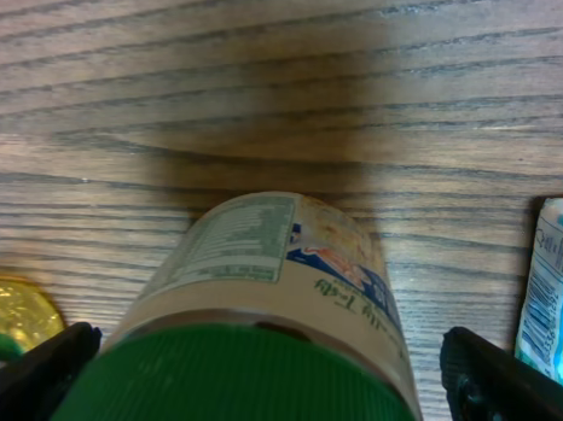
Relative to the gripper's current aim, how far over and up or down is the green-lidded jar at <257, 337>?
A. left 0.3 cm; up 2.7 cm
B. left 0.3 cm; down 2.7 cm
A.
